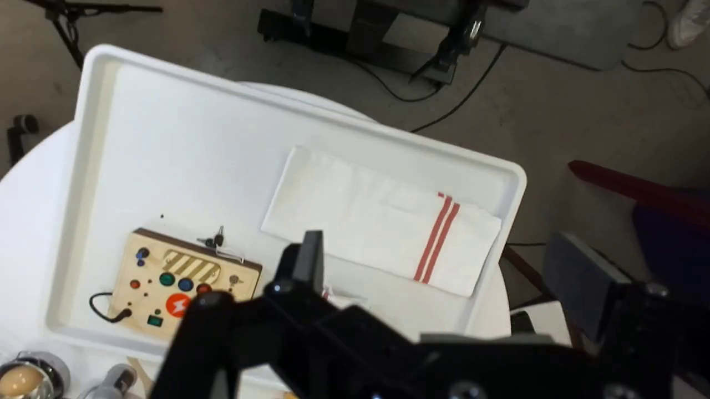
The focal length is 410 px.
<question>will need to grip the white towel at column 397, row 228, how wide is it
(in inches) Leave out the unit.</question>
<answer>5.5</answer>
<question>Sanity check: how long is the white towel at column 397, row 228 really in inches? Leave out the unit.</question>
<answer>13.6</answer>
